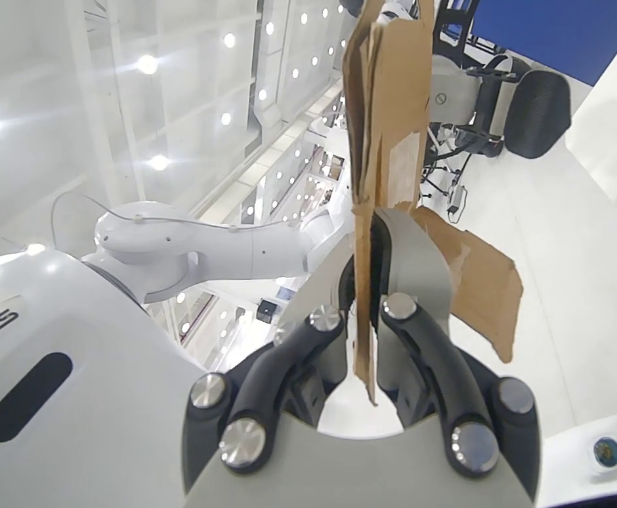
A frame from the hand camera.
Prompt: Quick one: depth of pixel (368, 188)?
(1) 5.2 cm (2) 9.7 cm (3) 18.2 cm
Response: (2)

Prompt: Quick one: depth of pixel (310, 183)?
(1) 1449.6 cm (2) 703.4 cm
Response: (2)

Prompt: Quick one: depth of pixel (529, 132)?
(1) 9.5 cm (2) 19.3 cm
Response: (2)

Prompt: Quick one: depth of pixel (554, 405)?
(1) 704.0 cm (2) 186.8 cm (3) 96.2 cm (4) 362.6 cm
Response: (3)

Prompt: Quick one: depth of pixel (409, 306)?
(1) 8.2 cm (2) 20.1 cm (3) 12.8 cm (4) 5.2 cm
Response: (1)

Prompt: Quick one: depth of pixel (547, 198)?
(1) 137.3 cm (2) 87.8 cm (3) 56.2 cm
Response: (1)

